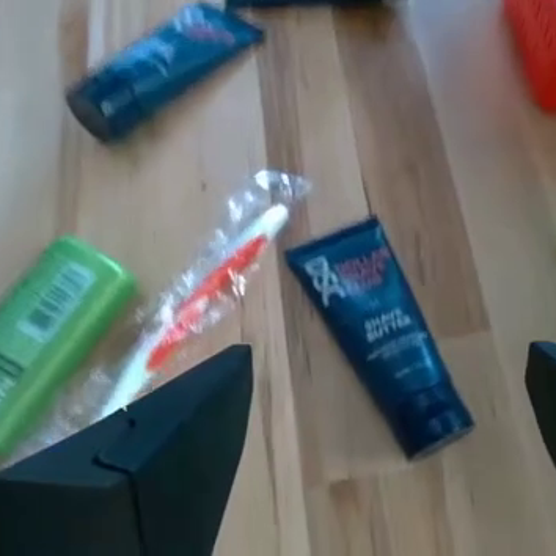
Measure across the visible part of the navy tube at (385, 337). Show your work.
Real span ≈ 3.4 cm
Edge pixels: (345, 357), (425, 319)
Span in the image = √((425 − 345)² + (357 − 319)²) = 89 px
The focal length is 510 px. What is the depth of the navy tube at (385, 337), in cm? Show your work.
Depth = focal length × real span / span in the image = 510 × 3.4 / 89 = 19.5 cm
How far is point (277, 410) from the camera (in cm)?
20.3
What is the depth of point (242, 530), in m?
0.186
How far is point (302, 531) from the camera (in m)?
0.187
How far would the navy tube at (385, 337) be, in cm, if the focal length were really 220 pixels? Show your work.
Depth = focal length × real span / span in the image = 220 × 3.4 / 89 = 8.4 cm
